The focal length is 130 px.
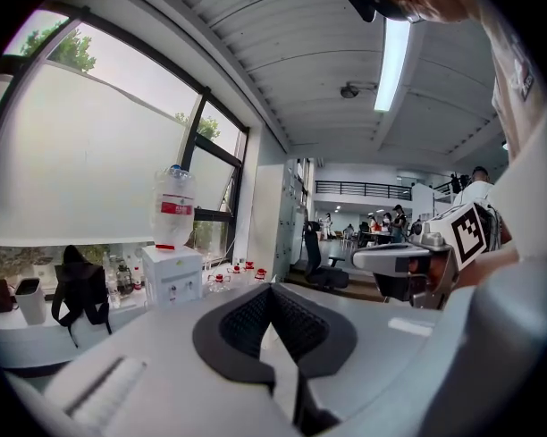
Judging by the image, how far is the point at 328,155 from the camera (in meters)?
2.670

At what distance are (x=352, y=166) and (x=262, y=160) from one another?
22.675 ft

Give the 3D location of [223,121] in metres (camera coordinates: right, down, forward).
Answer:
(-0.715, -1.396, 1.611)

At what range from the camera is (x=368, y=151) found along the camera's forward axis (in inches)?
91.45

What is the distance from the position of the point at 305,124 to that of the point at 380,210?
6.655m

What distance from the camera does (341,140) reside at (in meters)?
2.442

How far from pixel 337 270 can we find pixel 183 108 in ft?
8.817

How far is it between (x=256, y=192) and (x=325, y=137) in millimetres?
1956

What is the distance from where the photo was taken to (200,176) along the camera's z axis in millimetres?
1440

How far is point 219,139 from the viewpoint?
1.627 metres

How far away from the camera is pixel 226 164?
5.909ft

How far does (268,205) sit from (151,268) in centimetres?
141.9

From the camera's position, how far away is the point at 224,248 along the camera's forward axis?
1.997 metres

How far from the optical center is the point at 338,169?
276.35 inches

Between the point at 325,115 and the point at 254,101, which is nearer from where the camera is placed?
the point at 254,101

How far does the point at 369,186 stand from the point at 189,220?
834.5 cm

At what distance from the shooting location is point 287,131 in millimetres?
2490

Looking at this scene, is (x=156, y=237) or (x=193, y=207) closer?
(x=156, y=237)

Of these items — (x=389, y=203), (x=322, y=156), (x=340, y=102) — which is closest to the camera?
(x=340, y=102)

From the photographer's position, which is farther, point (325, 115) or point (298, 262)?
point (298, 262)

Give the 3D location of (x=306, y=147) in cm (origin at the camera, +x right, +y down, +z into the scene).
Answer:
(75.6, -165.4, 286.1)

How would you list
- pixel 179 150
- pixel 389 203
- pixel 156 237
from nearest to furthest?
pixel 156 237 → pixel 179 150 → pixel 389 203

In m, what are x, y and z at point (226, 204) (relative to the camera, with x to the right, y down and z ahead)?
(-0.716, -0.220, 1.984)
